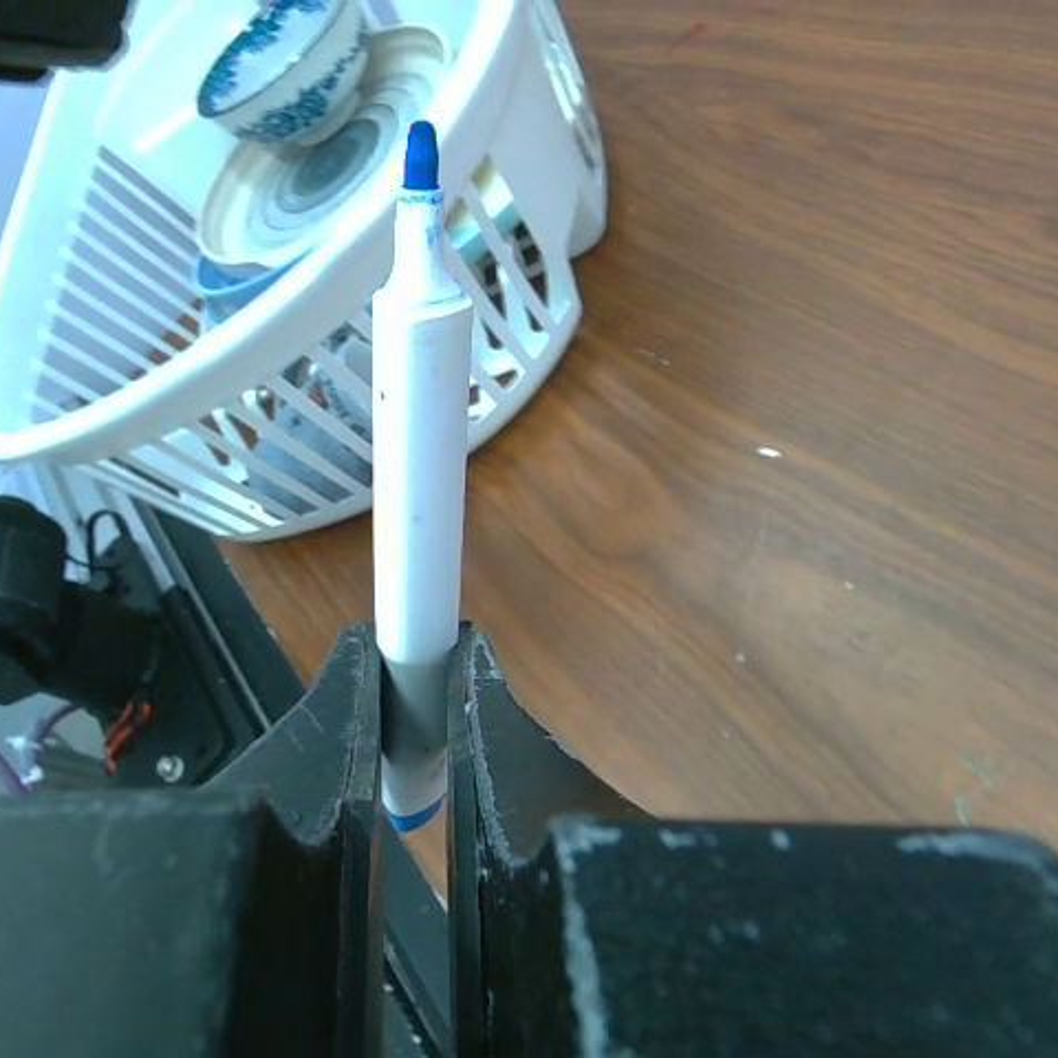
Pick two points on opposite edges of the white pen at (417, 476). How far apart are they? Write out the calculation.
Real size ≈ 1.2 cm
Edge pixels: (373, 476), (463, 476)
Size in the image = 463 − 373 = 90 px
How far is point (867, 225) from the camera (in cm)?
37.6
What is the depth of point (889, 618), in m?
0.31
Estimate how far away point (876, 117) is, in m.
0.40
